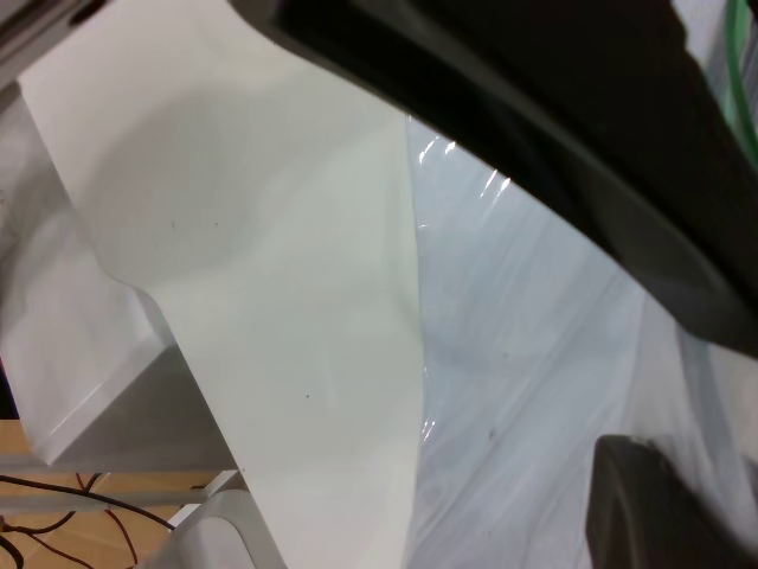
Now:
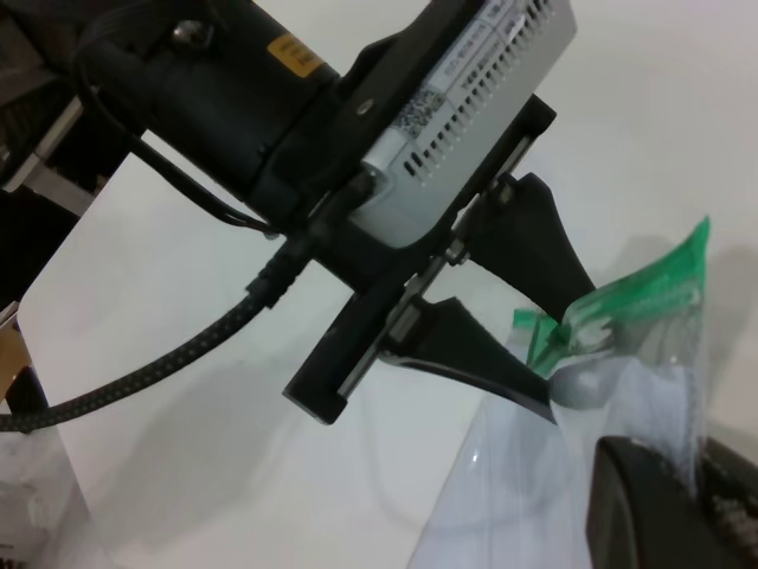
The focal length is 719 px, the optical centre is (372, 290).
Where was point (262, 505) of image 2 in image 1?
[305, 231]
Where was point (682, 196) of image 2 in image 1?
out of view
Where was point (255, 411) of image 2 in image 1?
[295, 116]
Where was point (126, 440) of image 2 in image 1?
[121, 137]
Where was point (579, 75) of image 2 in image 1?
out of view
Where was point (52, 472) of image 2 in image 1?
[18, 174]
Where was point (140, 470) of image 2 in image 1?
[142, 174]
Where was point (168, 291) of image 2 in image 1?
out of view
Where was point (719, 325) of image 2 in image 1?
out of view
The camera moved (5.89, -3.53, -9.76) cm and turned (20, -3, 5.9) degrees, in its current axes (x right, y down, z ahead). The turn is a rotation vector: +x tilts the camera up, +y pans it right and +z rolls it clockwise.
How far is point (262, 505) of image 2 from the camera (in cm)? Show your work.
Match in image 1: (305, 231)
Lens distortion: small
Corrected for the turn = (305, 231) rotated by (-20, 3, -5.9) degrees = (349, 492)
Disparity in x = 349 - 262 = 87 px
Pixels from centre = 349 - 372 = -23 px
Depth = (focal length * move right - pixels from centre * move ahead) / disparity = (719 * 5.89 - (-23) * (-9.76)) / 87 = (4234.91 - 224.48) / 87 = 4010.43 / 87 = 46.1 cm
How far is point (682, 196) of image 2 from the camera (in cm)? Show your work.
Match in image 1: out of view, so can't triangulate
Estimated depth: about 37.4 cm
